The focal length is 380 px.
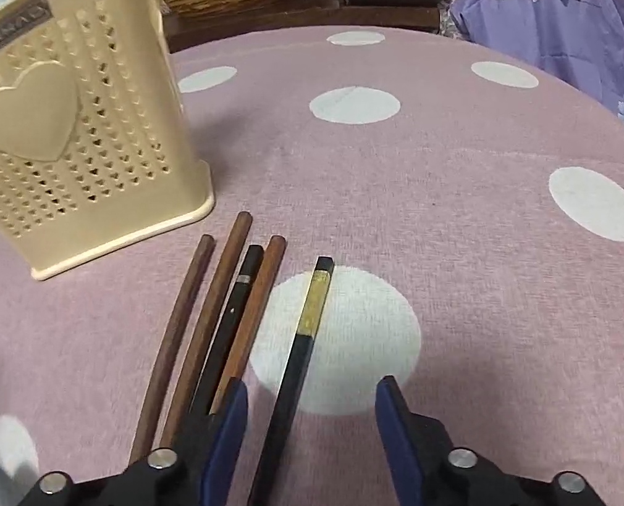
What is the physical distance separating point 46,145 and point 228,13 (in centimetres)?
65.2

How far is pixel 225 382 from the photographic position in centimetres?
13.6

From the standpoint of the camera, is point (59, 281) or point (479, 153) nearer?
point (59, 281)

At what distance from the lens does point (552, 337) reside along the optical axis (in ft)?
0.438

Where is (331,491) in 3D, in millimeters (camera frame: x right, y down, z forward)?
(7, 79, 108)

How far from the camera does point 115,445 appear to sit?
125mm

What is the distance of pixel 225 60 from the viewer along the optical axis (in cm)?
41.3

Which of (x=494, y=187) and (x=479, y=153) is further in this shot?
(x=479, y=153)

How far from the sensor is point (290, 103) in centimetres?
29.5

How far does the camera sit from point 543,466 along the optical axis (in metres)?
0.100

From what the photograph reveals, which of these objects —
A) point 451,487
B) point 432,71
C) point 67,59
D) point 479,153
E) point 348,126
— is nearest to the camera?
point 451,487

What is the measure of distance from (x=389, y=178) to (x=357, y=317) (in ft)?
0.311

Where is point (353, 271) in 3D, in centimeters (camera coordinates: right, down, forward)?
(1.8, 0.8, 17.0)

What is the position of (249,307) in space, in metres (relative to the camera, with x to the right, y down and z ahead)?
(-0.026, 0.023, 0.157)

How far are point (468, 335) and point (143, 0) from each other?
0.194 meters

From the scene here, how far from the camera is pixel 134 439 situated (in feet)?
0.409

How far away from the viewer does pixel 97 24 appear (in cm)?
11.8

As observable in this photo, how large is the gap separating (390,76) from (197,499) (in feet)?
1.130

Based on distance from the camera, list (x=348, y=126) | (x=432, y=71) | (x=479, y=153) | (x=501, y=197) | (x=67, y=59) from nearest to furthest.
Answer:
(x=67, y=59) → (x=501, y=197) → (x=479, y=153) → (x=348, y=126) → (x=432, y=71)

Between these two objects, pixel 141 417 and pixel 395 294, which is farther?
pixel 395 294

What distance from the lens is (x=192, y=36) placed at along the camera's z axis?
0.617 metres

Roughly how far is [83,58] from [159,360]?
13.5 centimetres

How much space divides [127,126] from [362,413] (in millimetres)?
161
